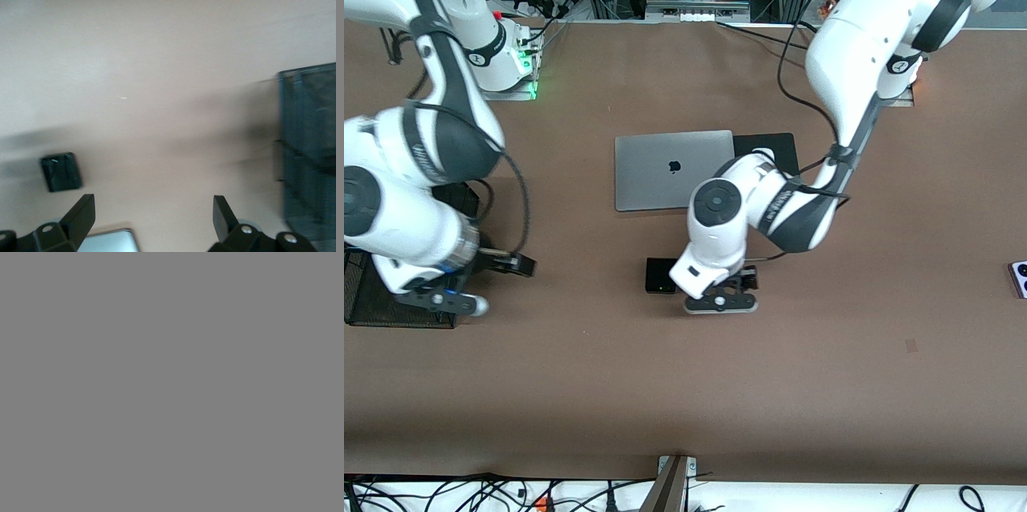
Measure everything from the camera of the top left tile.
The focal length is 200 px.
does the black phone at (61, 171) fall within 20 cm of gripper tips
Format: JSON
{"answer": false}

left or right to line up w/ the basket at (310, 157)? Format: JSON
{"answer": "right"}

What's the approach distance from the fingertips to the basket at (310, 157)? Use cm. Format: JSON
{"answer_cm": 15.2}

